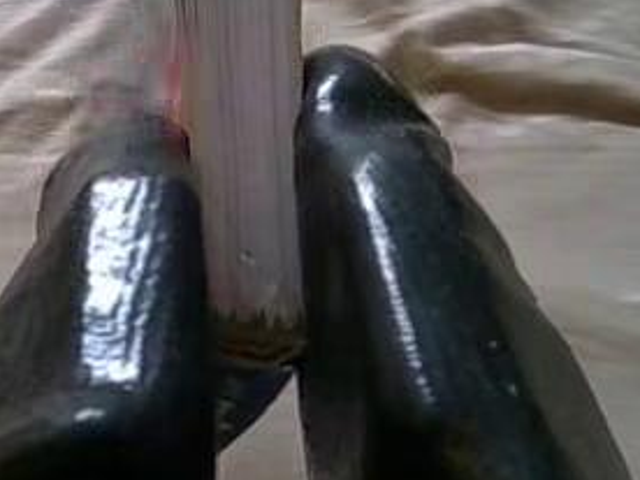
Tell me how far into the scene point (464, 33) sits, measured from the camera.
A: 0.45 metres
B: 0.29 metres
A
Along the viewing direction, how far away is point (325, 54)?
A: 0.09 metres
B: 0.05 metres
A
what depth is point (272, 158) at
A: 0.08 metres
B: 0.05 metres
A
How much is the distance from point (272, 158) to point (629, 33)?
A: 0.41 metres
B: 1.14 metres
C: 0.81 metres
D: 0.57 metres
A
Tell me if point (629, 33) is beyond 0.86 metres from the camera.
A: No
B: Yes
A
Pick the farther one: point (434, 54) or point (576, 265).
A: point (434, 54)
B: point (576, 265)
A
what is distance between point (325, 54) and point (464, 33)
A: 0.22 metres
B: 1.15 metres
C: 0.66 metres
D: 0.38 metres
D
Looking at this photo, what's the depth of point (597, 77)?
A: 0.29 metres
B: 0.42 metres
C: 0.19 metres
B
